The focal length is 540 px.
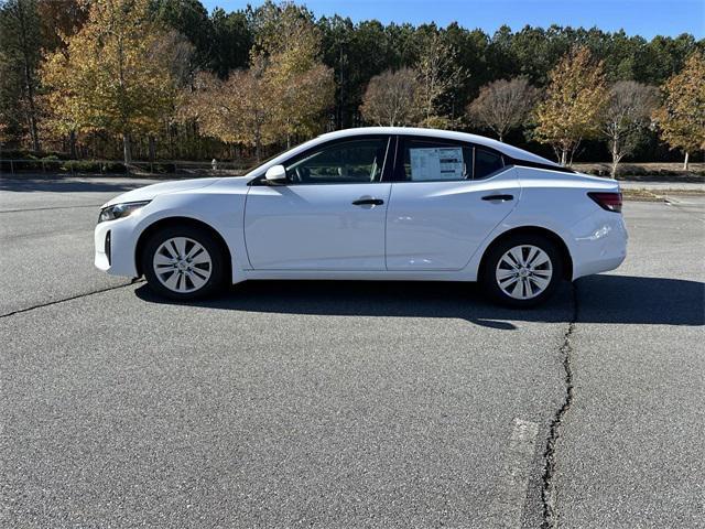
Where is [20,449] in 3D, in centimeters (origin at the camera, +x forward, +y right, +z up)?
(275, -168, -93)

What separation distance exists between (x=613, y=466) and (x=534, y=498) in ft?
1.72

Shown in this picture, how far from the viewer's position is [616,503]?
2.40 meters

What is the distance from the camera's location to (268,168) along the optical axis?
503 cm

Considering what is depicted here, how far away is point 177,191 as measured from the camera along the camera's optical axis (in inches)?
201

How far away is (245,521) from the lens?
225 centimetres

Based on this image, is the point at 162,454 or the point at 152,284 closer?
the point at 162,454

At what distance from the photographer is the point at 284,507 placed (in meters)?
2.34

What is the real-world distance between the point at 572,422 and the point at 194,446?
2073 mm

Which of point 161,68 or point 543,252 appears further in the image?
point 161,68

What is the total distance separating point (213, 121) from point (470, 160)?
26803 mm

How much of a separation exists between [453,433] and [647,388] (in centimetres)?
149

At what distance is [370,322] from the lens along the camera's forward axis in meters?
4.74

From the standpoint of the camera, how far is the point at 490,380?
11.8 feet

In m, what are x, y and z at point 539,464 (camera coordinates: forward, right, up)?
(2.68, 0.92, -0.98)

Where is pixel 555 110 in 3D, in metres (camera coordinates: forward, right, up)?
(35.66, 13.31, 10.06)

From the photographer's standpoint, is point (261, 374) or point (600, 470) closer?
point (600, 470)

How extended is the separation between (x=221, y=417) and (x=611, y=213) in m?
3.98

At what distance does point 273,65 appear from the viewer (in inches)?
1262

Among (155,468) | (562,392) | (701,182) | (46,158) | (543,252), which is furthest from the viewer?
(701,182)

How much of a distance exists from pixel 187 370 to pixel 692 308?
4.78 metres

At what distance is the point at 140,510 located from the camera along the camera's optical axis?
2314 mm

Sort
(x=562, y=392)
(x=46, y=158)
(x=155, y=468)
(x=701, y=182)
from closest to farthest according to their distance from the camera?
(x=155, y=468) < (x=562, y=392) < (x=46, y=158) < (x=701, y=182)
